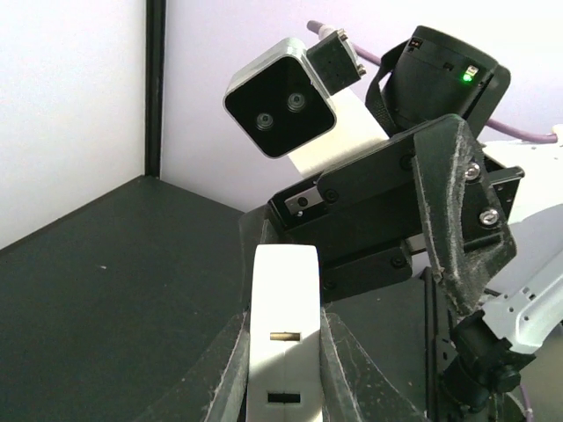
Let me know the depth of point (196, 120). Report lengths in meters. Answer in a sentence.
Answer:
Looking through the camera, point (196, 120) is about 0.807 m away.
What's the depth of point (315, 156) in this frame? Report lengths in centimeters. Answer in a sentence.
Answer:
Along the camera's viewing axis, point (315, 156) is 19.0 cm out.
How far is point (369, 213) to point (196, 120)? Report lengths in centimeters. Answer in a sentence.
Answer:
The real-world distance between point (369, 213) and point (196, 120) is approximately 71.3 cm.
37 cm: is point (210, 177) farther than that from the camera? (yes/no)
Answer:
Yes
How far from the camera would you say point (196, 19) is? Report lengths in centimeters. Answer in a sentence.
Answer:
Point (196, 19) appears at a camera distance of 70.9 cm.
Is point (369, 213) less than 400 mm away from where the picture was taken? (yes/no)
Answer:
Yes
